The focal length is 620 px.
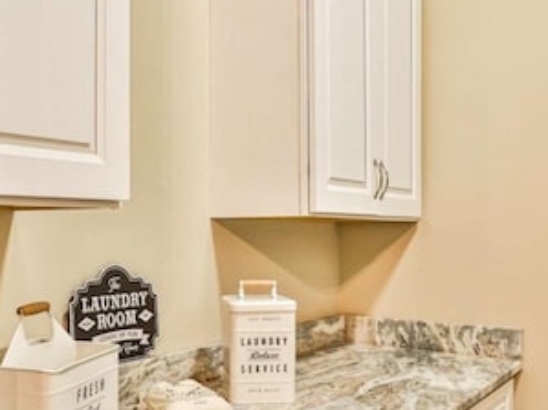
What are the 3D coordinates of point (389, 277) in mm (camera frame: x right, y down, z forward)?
(412, 270, 2374)

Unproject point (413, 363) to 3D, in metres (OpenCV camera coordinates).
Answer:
(0.44, 0.51, 2.06)

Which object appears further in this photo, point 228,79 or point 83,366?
point 228,79

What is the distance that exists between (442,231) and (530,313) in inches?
15.0

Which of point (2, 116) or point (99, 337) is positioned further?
point (99, 337)

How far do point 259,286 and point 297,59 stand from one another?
63cm

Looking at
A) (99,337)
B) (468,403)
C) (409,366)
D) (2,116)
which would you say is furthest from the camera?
(409,366)

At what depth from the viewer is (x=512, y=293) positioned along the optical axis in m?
2.18

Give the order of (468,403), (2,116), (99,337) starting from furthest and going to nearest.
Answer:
1. (468,403)
2. (99,337)
3. (2,116)

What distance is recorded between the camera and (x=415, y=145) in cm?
226

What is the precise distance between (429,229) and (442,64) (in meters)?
0.57

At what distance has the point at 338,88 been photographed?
179 centimetres

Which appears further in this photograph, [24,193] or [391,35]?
[391,35]

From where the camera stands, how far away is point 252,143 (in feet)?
5.76

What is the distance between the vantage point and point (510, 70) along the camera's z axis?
223 cm

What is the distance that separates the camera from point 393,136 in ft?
6.87

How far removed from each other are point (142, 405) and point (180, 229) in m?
0.49

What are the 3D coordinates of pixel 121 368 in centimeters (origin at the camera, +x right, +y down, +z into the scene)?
(-36, 39, 141)

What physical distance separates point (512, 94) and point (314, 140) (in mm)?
881

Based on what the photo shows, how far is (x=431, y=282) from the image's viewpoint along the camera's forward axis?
2.30 meters

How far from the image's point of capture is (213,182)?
1800mm

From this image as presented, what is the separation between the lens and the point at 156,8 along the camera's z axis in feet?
5.34

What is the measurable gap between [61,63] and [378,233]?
1.64 meters
